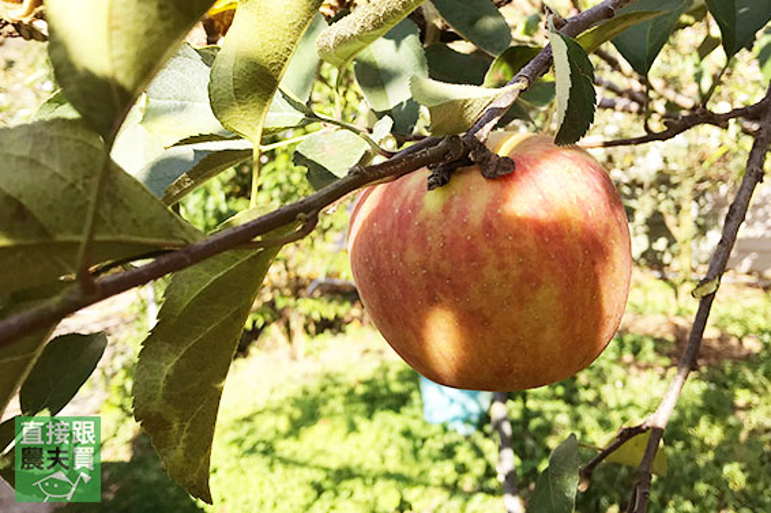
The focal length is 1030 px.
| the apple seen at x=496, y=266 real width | 0.080 m |
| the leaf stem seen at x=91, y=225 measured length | 0.030 m |
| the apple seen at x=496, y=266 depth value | 0.317 m |
